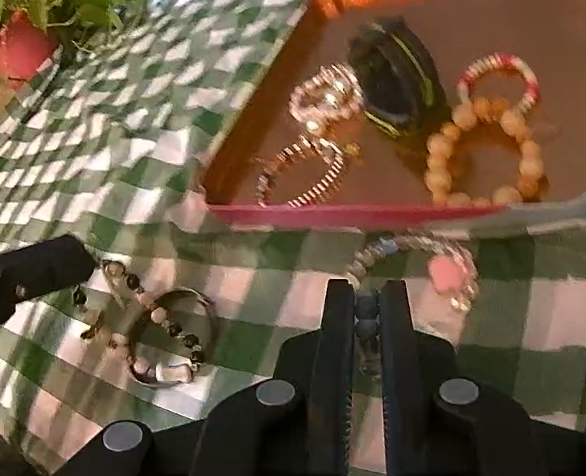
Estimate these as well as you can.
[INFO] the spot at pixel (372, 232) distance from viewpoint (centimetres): 24.6
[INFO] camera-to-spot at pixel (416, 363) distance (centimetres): 8.5
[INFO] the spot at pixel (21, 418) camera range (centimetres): 30.0
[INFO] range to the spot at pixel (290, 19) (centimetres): 43.9
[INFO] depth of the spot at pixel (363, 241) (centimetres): 24.5
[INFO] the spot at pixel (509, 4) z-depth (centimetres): 30.4
